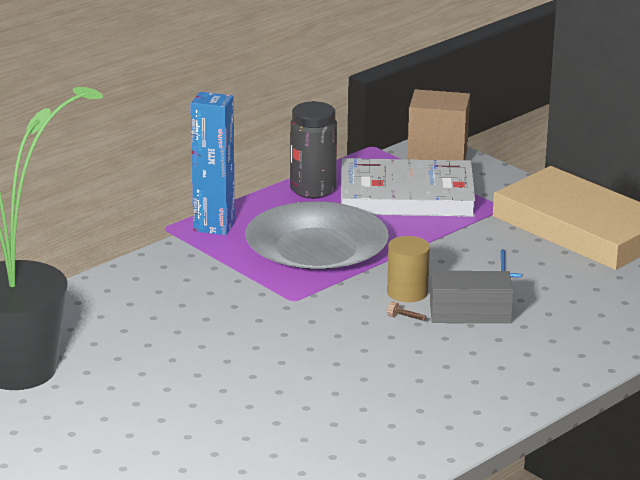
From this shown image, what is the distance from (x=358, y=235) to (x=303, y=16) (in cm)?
275.0

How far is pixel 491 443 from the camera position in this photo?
7.384 ft

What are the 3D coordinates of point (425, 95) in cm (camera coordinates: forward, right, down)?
(286.2, 14.9, -20.5)

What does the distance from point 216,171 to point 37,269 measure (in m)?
0.359

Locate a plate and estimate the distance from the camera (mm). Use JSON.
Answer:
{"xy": [316, 235], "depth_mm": 2669}

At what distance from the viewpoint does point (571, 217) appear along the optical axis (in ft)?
8.710

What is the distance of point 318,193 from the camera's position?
2.763m

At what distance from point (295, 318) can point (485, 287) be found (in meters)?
0.236

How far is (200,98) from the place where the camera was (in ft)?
8.556

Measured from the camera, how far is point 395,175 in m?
2.784

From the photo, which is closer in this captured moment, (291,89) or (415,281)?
(415,281)

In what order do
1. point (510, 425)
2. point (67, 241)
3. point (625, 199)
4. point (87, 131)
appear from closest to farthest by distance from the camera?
point (510, 425) → point (625, 199) → point (67, 241) → point (87, 131)

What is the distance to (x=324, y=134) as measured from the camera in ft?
8.936

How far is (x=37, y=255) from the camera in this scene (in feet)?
13.683

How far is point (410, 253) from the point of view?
2.500m

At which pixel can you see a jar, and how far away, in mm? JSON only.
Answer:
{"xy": [313, 149], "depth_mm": 2730}

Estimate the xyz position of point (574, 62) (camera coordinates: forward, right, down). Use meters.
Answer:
(3.112, 0.392, -0.273)

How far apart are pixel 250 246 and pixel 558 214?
0.410 m

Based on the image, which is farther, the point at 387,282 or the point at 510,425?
the point at 387,282
